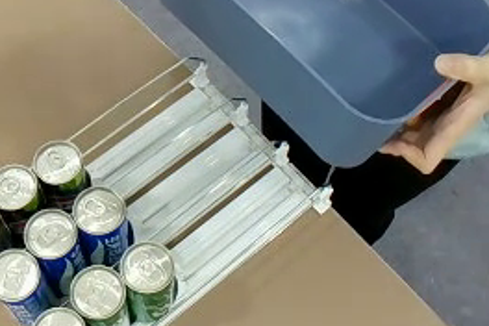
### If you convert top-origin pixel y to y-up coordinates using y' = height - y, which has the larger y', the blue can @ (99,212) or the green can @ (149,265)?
the blue can

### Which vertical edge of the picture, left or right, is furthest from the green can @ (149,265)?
right

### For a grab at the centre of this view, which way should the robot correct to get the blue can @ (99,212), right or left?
left

